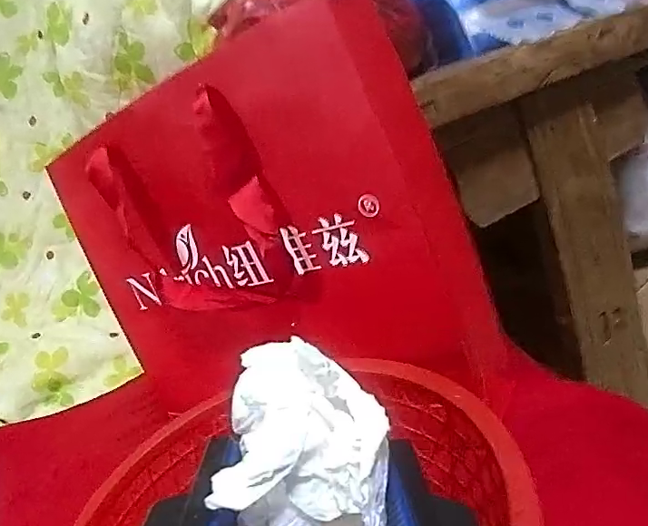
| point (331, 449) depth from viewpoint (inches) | 3.9 |
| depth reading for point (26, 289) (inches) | 41.7 |
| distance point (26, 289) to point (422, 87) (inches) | 37.7 |
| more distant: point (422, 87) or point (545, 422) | point (422, 87) |
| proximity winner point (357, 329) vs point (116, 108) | point (357, 329) |
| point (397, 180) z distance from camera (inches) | 13.0 |
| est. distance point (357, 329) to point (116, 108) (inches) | 26.5 |
